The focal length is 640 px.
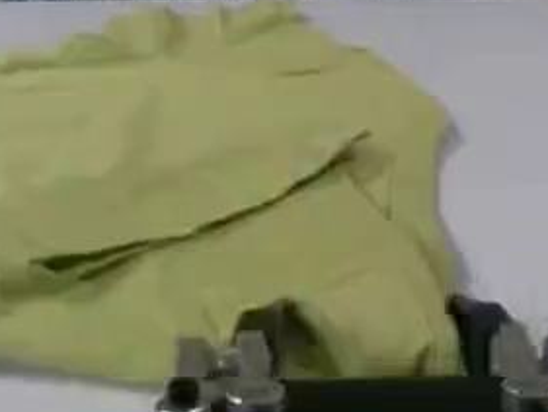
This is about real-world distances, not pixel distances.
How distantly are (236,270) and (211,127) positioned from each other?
0.390 ft

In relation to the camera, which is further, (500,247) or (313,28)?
(313,28)

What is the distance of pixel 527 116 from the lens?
346 mm

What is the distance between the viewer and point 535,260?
0.251 metres

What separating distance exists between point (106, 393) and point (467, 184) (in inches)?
7.13

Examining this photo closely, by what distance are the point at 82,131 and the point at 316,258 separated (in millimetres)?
171

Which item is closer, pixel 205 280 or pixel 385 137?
pixel 205 280

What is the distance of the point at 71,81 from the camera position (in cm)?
41.6

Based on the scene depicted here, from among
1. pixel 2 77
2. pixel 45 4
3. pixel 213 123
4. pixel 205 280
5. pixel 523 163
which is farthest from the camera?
pixel 45 4

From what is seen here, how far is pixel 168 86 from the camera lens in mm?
397

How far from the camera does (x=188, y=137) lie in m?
0.350

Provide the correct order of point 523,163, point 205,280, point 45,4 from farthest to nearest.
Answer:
point 45,4 → point 523,163 → point 205,280

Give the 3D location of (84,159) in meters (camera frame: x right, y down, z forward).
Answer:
(-0.096, -0.024, 0.341)

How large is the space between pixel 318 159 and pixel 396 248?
75 millimetres

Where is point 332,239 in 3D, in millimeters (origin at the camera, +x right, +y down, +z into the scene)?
(25, 14, 270)

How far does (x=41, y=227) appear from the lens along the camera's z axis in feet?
0.962

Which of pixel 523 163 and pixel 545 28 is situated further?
pixel 545 28

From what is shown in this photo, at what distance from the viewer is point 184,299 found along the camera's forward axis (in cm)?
25.2

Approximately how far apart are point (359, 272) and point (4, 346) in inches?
5.18

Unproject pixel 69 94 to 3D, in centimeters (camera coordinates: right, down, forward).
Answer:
(-12.3, -6.8, 40.2)

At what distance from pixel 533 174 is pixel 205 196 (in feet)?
0.520

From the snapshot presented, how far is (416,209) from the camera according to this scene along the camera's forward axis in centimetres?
28.1

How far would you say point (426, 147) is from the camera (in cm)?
31.9
